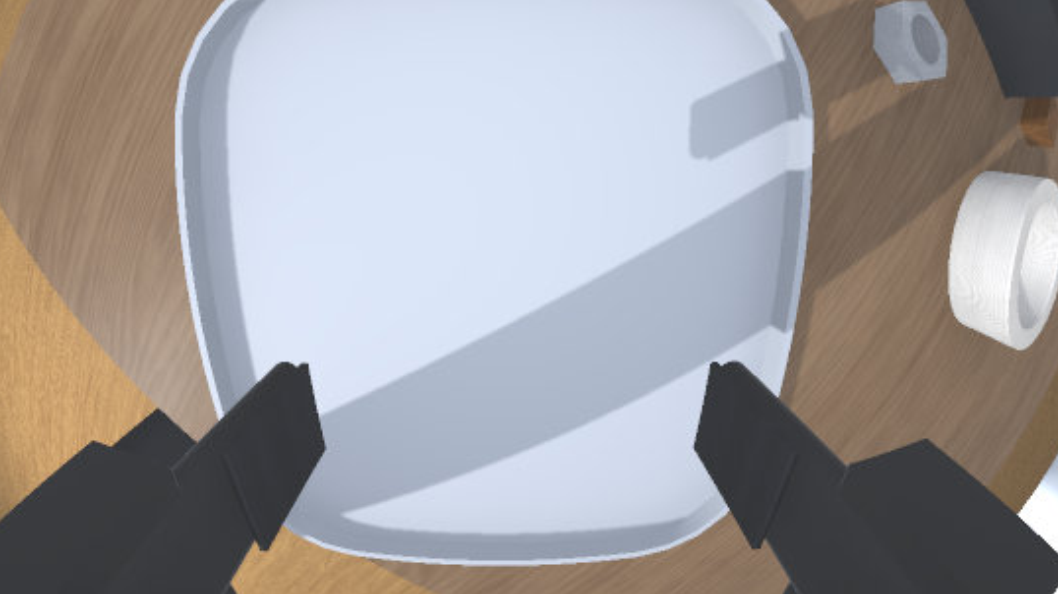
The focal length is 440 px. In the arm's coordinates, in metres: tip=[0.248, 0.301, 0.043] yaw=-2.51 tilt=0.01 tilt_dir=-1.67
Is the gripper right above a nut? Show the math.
Nut: at (899, 44)
Where the gripper would land: (507, 295)
Error right in the image ≈ 0.174 m
Error up in the image ≈ 0.116 m
Image right, in the arm's axes = (cos(yaw), sin(yaw)) = (cos(-2.51), sin(-2.51)) = (-0.807, -0.590)
Image up, in the arm's axes = (-sin(yaw), cos(yaw)) = (0.590, -0.807)
Move = error right × image right + error up × image up = 0.174 × (-0.807, -0.590) + 0.116 × (0.590, -0.807) = (-0.072, -0.196) m
New position = tip + move = (0.248, 0.301) + (-0.072, -0.196) = (0.176, 0.105) m
Distance to move = √((-0.072)² + (-0.196)²) = 0.209 m
Lined up (within 0.02 m)? 0.209 ≥ 0.02, so no
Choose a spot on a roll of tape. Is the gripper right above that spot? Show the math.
Roll of tape: at (996, 256)
Where the gripper would land: (507, 295)
Error right in the image ≈ 0.254 m
Error up in the image ≈ 0.024 m
Image right, in the arm's axes = (cos(yaw), sin(yaw)) = (cos(-2.51), sin(-2.51)) = (-0.807, -0.590)
Image up, in the arm's axes = (-sin(yaw), cos(yaw)) = (0.590, -0.807)
Move = error right × image right + error up × image up = 0.254 × (-0.807, -0.590) + 0.024 × (0.590, -0.807) = (-0.191, -0.169) m
New position = tip + move = (0.248, 0.301) + (-0.191, -0.169) = (0.057, 0.132) m
Distance to move = √((-0.191)² + (-0.169)²) = 0.255 m
Lined up (within 0.02 m)? 0.255 ≥ 0.02, so no
